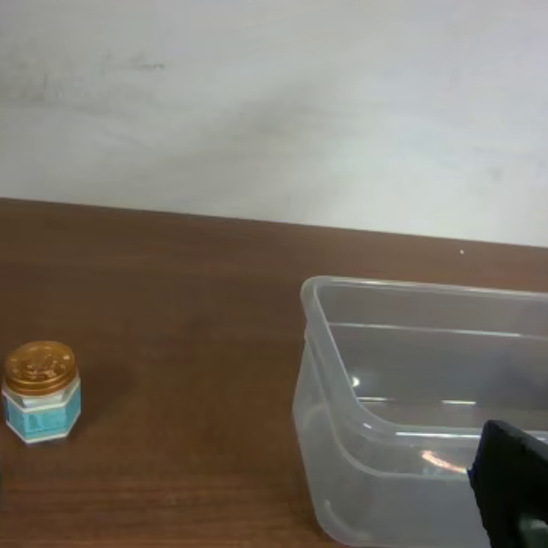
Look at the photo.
**Question:** Compared to 2 cm, is the jar located at (41, 385) wider? Write 1 for yes and 0 for no.
**Answer:** 1

**Question:** Could you work out the distance between the jar located at (41, 385) and the container located at (433, 358)?
**Answer:** about 25.8 cm

